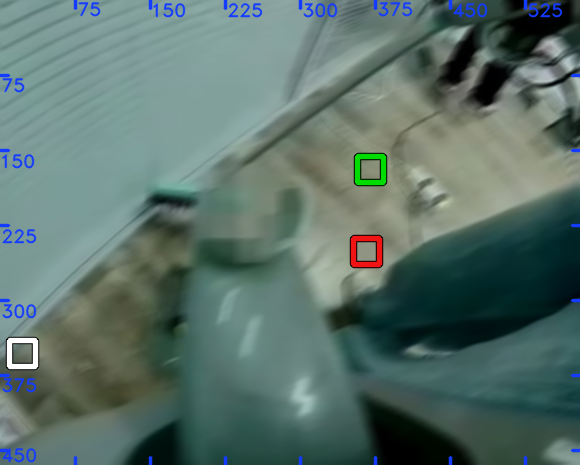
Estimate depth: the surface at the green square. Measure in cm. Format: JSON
{"value_cm": 106.1}
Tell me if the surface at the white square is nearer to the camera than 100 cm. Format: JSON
{"value": true}
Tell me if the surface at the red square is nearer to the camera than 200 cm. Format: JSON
{"value": true}
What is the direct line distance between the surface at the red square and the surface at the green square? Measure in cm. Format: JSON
{"value_cm": 34.2}
